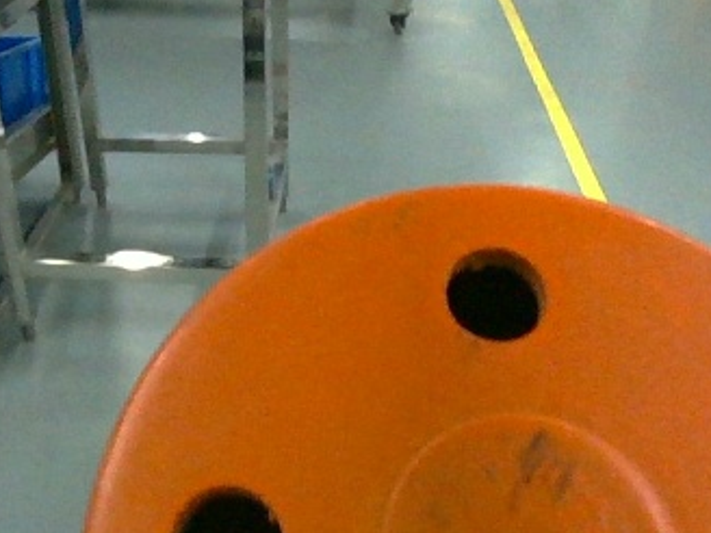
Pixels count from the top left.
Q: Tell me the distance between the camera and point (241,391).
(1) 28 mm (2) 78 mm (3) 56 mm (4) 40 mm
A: 2
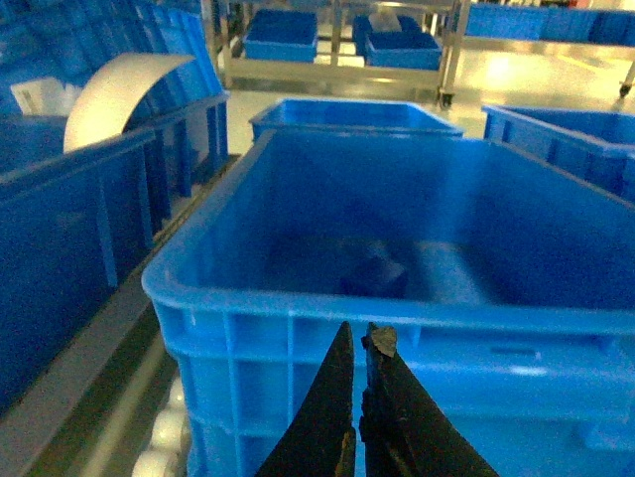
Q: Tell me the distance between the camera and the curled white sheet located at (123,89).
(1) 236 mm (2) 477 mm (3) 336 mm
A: 2
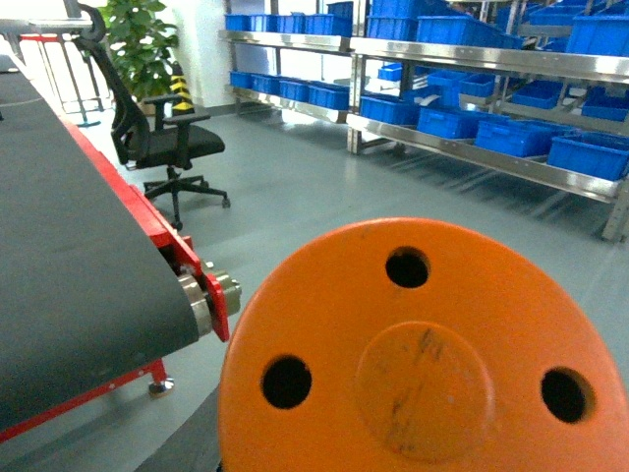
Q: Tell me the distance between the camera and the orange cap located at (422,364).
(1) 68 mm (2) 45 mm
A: 1
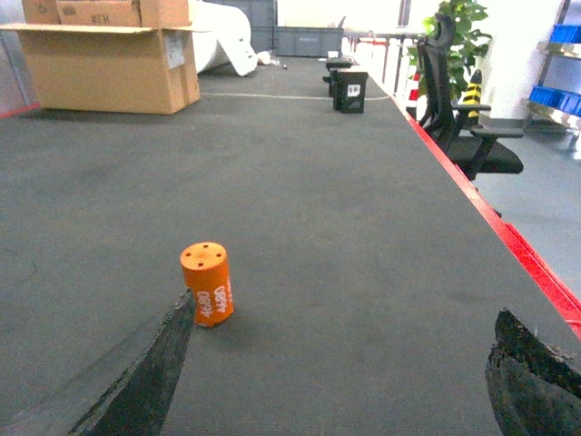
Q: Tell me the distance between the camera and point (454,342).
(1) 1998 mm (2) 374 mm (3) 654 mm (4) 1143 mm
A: 2
